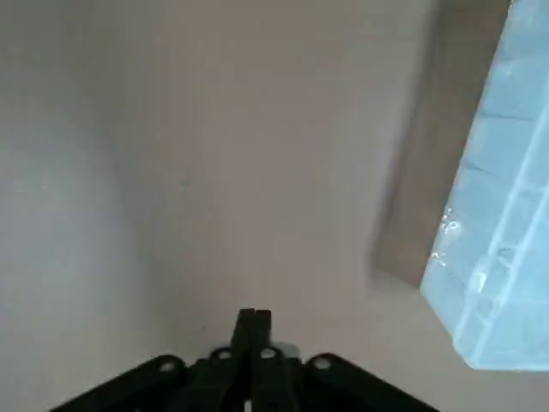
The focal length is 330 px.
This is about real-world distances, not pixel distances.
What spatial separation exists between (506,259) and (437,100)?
0.166 m

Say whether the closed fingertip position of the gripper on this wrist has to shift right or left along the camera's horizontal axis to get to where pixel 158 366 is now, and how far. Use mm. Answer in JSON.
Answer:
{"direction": "left", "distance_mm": 27}

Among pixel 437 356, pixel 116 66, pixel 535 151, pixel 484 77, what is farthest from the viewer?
pixel 437 356

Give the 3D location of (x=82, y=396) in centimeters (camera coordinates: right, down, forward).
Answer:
(-5.3, 5.2, 9.0)

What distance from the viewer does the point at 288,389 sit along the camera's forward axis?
0.085 metres

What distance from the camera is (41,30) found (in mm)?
297

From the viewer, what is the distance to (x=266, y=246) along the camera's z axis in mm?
387

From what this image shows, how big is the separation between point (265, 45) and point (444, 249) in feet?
0.952

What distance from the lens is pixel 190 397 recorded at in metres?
0.081

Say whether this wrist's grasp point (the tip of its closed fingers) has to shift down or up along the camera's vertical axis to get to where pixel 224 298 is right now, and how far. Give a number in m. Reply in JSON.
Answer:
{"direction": "down", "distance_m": 0.057}

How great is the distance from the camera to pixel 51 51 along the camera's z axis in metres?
0.303

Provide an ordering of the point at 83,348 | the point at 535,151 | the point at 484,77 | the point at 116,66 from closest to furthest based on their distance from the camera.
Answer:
1. the point at 535,151
2. the point at 116,66
3. the point at 484,77
4. the point at 83,348

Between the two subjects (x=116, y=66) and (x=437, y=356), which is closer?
(x=116, y=66)

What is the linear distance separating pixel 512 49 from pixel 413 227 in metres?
0.196

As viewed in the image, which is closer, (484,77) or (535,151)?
(535,151)

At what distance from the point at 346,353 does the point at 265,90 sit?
35.5cm

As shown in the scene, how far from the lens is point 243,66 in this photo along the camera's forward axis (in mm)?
316

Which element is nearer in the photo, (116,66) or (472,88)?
(116,66)

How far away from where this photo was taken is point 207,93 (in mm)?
323

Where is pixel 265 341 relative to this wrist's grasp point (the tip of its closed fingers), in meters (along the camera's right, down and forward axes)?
(0.005, -0.006, -0.036)

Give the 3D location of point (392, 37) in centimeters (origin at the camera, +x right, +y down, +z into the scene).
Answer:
(11.1, -16.2, 31.3)

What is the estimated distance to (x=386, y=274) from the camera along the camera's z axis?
40.9 cm

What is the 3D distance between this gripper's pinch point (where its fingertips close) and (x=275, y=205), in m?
0.221

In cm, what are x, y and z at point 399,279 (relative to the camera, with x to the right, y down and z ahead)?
(15.4, 9.0, 41.3)

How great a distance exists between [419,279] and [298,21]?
1.066ft

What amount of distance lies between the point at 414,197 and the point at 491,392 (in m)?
0.354

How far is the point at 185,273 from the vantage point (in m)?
0.394
